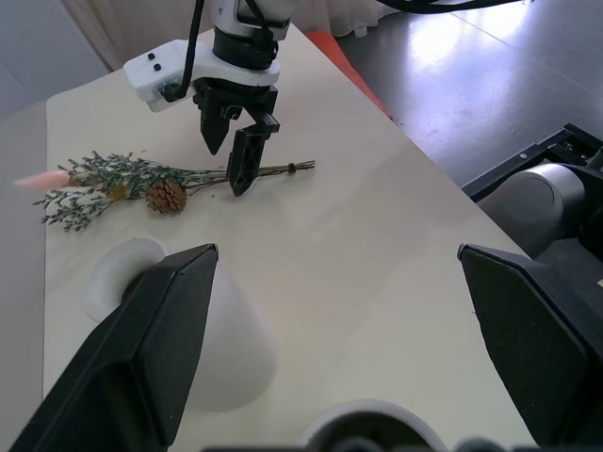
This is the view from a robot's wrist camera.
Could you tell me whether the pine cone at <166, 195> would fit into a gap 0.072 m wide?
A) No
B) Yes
B
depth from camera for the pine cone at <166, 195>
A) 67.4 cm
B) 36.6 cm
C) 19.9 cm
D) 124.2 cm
B
